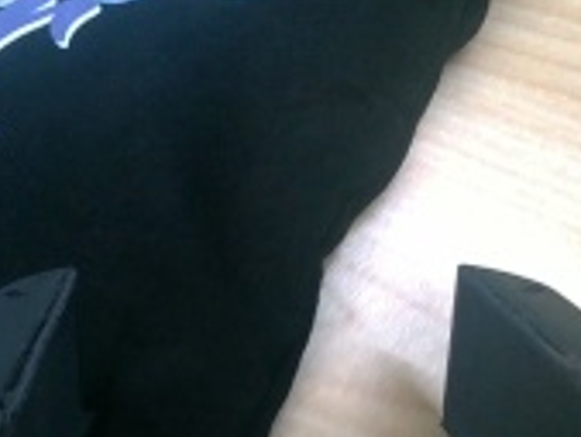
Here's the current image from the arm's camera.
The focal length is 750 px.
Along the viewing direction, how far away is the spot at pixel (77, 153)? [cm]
Around 10.5 cm.

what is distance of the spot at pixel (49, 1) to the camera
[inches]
Around 5.0 in.

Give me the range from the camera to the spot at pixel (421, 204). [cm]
Around 12.8 cm.

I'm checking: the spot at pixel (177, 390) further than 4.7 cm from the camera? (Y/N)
Y.

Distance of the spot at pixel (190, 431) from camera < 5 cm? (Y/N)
N.

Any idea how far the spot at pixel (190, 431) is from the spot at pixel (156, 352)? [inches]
Around 0.4 in.

